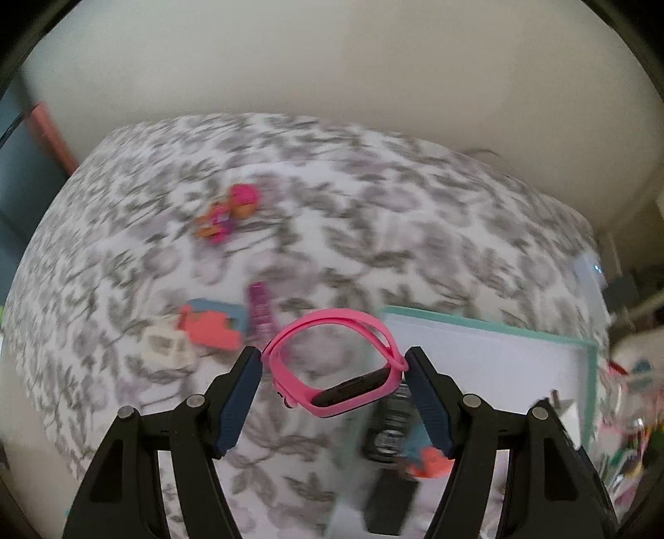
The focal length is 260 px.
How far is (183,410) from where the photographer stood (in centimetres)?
6.7

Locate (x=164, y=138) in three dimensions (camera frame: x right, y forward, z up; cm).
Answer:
(-35.1, 38.7, 31.0)

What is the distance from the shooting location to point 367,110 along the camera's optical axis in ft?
1.162

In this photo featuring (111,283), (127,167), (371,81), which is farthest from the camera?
(127,167)

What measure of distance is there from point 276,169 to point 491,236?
29.0 cm

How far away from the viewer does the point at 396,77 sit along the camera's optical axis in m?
0.289

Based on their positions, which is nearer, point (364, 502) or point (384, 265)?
point (364, 502)

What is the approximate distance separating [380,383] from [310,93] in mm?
455

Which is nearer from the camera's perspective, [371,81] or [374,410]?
[374,410]

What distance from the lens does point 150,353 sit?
0.217 m

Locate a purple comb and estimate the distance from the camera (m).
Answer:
[259,307], 0.229 m

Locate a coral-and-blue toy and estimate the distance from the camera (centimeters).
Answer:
[211,327], 21.1 centimeters

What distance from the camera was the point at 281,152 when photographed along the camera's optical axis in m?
0.331

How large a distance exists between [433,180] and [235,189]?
251 millimetres

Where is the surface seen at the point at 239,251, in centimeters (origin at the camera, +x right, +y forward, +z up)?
(-10.0, 26.5, 3.7)

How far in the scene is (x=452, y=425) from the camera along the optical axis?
6.6 cm

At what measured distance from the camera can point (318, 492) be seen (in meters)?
0.169

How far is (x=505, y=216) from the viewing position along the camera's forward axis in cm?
28.4

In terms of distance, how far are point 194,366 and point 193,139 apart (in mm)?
401

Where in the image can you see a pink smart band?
(332,327)

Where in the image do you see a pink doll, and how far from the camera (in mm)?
(233, 207), 257 mm
